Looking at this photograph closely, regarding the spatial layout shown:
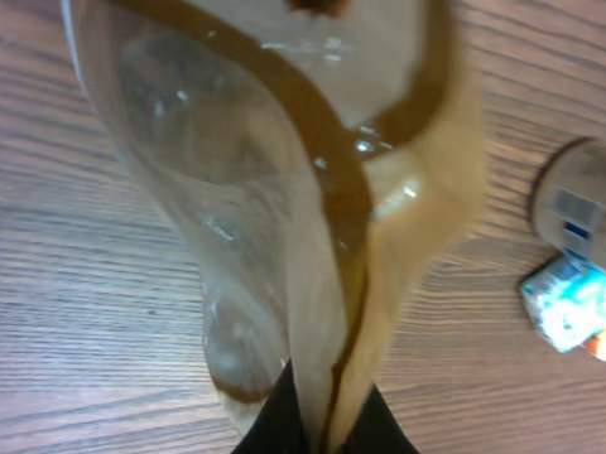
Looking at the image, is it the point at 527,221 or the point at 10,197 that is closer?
the point at 10,197

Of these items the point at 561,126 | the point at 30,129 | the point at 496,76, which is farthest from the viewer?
the point at 561,126

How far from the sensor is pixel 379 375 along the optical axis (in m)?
0.254

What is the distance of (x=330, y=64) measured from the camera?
17.3 centimetres

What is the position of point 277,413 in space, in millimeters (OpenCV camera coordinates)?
(-4, 30, 67)

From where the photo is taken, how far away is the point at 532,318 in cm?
25.7

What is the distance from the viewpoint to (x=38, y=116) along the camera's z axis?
0.502 feet

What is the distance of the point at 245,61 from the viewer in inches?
6.60

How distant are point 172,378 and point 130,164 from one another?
4.42 inches

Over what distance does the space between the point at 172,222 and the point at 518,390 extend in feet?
0.937

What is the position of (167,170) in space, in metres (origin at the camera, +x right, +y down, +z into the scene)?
(-0.055, -0.023, 0.172)

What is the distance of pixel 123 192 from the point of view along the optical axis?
17.1 cm

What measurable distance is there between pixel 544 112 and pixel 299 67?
0.136 metres

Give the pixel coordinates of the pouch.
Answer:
(304,189)

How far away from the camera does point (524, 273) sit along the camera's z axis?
0.254 metres

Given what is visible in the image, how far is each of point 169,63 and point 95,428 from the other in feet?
0.591

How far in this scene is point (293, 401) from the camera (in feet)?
0.234

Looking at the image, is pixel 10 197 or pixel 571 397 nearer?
pixel 10 197
